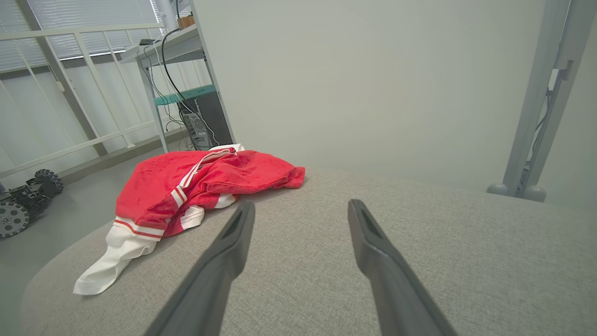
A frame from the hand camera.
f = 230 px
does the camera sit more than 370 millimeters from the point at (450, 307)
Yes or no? no
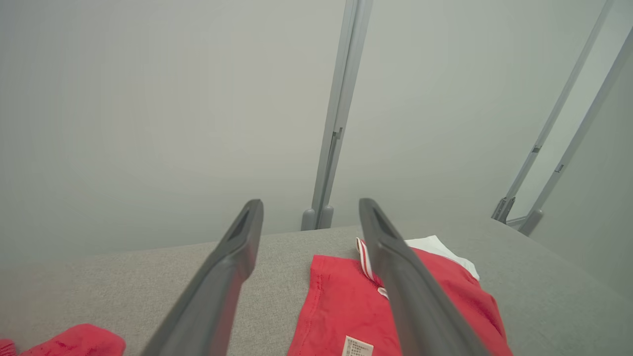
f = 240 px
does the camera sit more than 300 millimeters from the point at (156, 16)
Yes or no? yes
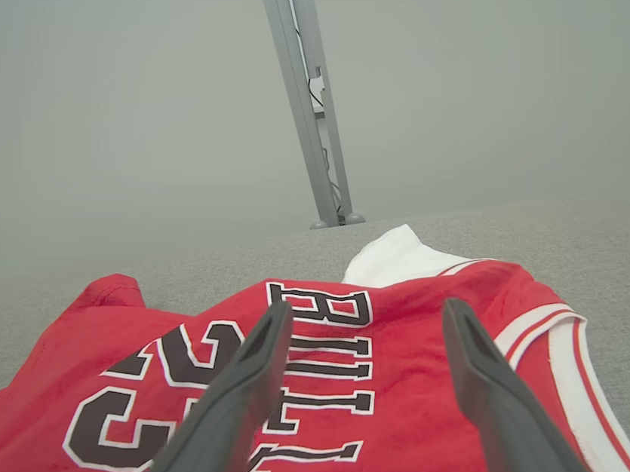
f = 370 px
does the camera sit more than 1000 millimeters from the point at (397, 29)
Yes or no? no
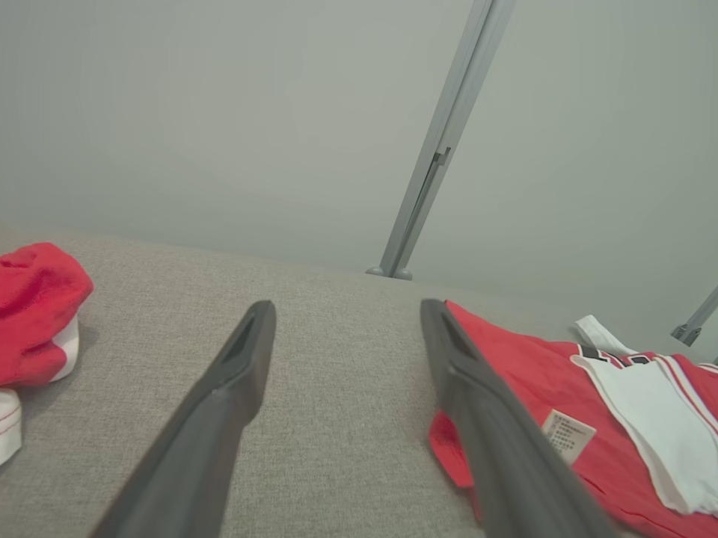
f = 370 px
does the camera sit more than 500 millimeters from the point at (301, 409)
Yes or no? no
